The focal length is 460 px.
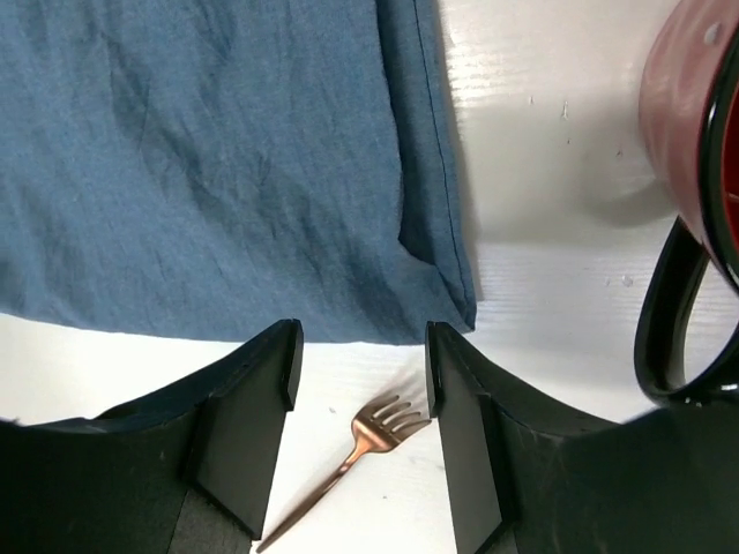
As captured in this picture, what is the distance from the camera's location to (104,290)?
0.832 ft

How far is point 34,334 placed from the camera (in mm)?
302

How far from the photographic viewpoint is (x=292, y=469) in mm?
271

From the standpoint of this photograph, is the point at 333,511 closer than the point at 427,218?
No

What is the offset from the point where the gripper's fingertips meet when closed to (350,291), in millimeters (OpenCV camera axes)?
(-7, -11, 49)

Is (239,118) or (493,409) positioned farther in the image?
(239,118)

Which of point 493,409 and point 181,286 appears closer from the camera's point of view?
point 493,409

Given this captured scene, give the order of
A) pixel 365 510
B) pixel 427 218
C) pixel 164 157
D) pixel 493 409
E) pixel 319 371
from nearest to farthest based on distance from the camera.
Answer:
pixel 493 409 < pixel 427 218 < pixel 164 157 < pixel 319 371 < pixel 365 510

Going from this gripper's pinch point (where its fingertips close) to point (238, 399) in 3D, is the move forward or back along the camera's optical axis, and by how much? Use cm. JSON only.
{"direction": "back", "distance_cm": 5.6}

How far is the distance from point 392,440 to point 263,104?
16.7cm

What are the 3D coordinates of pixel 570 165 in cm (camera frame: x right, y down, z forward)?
(6.5, -3.7, 15.3)

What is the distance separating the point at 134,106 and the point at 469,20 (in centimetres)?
14.5

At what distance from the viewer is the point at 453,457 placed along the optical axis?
10.7cm

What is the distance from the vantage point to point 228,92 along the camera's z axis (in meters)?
0.179

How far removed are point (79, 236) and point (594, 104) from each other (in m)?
0.253

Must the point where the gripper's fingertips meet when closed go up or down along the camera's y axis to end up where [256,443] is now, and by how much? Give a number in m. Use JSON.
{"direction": "down", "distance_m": 0.021}

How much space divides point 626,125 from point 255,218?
0.146 metres

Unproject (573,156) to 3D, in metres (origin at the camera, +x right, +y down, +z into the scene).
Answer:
(0.065, -0.039, 0.151)

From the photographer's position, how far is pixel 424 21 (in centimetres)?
14.5

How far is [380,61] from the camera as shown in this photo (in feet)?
0.509

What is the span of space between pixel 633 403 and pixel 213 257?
19.5 centimetres

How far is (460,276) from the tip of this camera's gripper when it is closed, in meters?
0.051

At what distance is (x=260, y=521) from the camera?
11.2cm

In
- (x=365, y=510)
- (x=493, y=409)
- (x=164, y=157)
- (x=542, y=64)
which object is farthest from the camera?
(x=365, y=510)

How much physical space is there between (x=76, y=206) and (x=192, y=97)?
0.101m

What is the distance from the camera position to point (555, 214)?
0.161 m

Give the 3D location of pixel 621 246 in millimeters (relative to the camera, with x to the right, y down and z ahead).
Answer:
(85, -10, 158)
